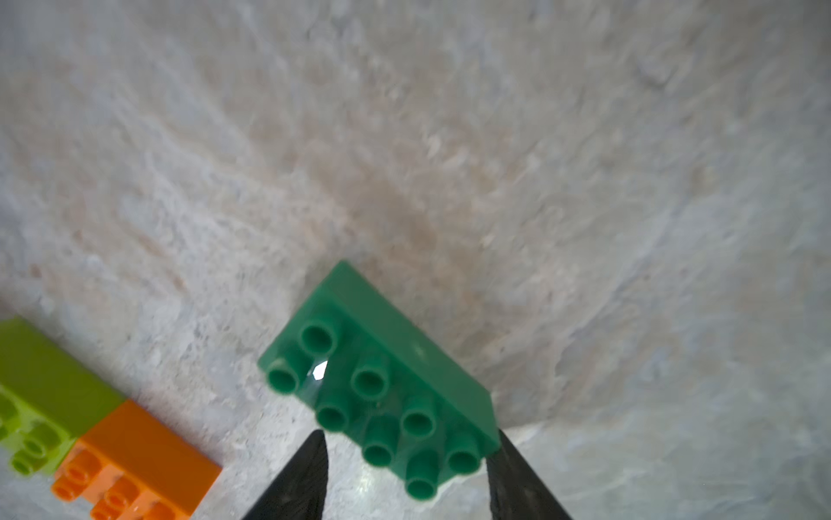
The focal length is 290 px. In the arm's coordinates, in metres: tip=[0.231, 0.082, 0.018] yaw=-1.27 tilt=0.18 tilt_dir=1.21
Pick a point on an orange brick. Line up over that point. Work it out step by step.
Orange brick: at (134, 454)
Spot straight below the gripper: (404, 441)
Offset right in the image: about -0.105 m
Offset up in the image: about -0.020 m
Image right, in the arm's axes = (cos(yaw), sin(yaw)) = (cos(-1.27), sin(-1.27)) = (0.296, -0.955)
Image up, in the arm's axes = (-sin(yaw), cos(yaw)) = (0.955, 0.296)
Move = offset right * image right + offset up * image up = -0.105 * (0.296, -0.955) + (-0.020) * (0.955, 0.296) = (-0.050, 0.094) m
Goal = tip + move = (0.231, 0.082) + (-0.050, 0.094) = (0.181, 0.176) m
Distance to move = sqrt((-0.050)^2 + 0.094^2) = 0.106 m
Lined up to begin with (within 0.02 m)? 0.106 >= 0.02, so no
